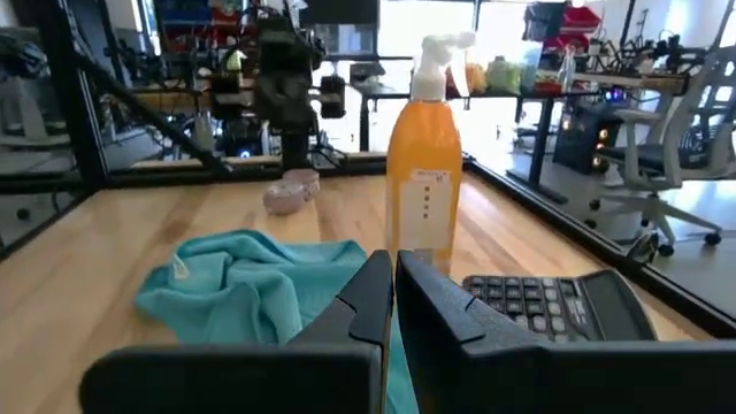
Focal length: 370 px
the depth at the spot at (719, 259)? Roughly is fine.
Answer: 2.0 m
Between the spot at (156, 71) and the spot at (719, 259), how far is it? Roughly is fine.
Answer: 3.4 m
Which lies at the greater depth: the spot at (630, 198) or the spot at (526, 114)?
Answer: The spot at (526, 114)
